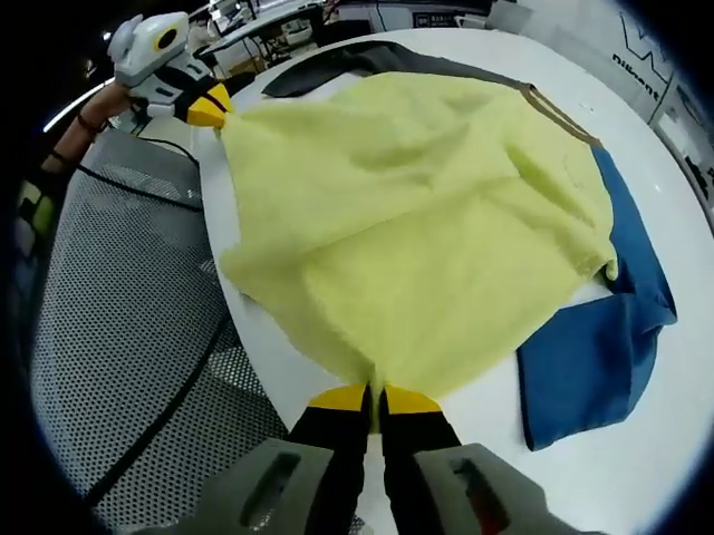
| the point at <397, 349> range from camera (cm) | 11.8 |
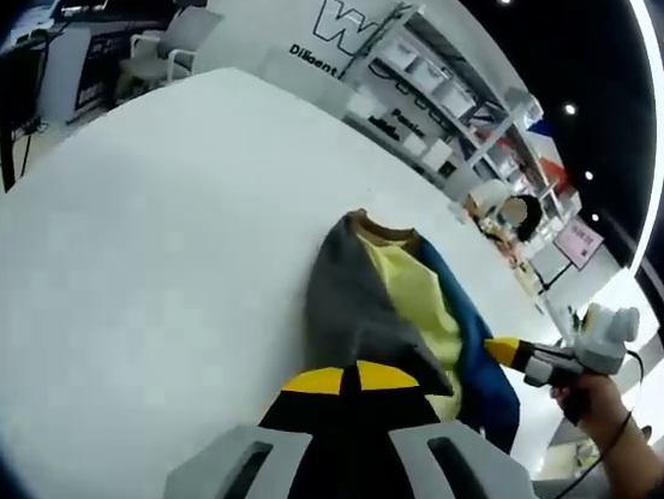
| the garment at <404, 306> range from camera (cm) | 25.5 |
